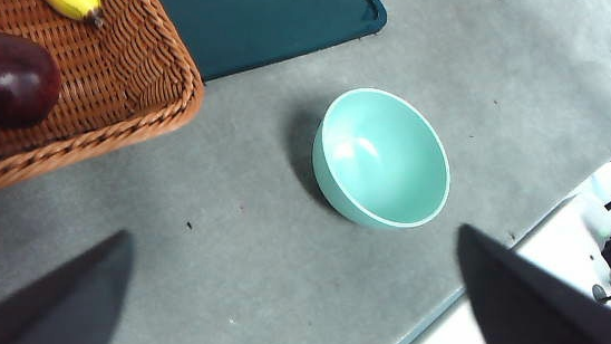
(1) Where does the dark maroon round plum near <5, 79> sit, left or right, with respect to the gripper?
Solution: Left.
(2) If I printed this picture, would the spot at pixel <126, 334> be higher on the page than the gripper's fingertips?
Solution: No.
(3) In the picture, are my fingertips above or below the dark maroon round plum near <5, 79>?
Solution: Below.
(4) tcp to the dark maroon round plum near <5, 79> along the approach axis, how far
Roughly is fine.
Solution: 0.17 m.
